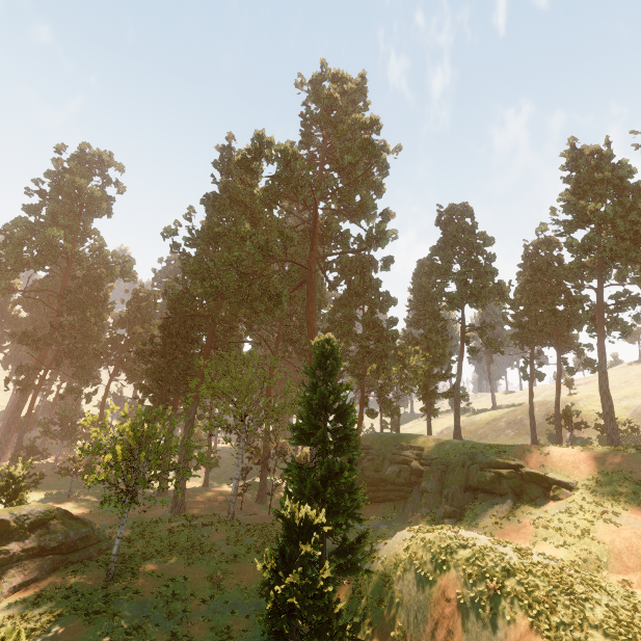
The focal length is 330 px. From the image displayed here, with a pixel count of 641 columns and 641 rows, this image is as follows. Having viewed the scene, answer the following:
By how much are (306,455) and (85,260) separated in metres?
44.9

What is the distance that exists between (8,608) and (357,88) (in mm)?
55479

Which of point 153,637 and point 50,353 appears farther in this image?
point 50,353

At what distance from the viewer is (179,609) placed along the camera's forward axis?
19157 millimetres

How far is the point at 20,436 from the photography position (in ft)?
148

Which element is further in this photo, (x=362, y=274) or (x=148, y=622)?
(x=362, y=274)

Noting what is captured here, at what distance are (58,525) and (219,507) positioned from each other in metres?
16.5

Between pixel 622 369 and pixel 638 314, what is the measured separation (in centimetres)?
4371

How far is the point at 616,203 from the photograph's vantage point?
104ft

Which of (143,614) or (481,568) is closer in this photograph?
(481,568)

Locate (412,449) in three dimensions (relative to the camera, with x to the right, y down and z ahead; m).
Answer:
(10.20, 14.16, 36.90)

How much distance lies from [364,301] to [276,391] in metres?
29.6

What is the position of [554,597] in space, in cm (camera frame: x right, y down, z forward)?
(986, 1168, 1418)

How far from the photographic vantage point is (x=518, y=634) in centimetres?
1368

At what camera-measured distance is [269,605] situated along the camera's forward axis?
1174 centimetres

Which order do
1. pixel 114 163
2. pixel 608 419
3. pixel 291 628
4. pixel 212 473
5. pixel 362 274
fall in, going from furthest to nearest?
pixel 114 163 > pixel 212 473 > pixel 362 274 > pixel 608 419 > pixel 291 628

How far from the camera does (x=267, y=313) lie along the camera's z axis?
37.1m

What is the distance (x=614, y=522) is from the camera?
2023 centimetres

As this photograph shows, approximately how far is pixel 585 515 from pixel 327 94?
4534cm

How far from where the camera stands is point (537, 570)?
15.5 m

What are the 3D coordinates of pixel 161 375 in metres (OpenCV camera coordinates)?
(-17.92, 6.14, 37.65)

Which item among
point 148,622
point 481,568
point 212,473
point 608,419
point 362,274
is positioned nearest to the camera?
point 481,568

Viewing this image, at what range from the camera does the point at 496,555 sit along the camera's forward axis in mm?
16649
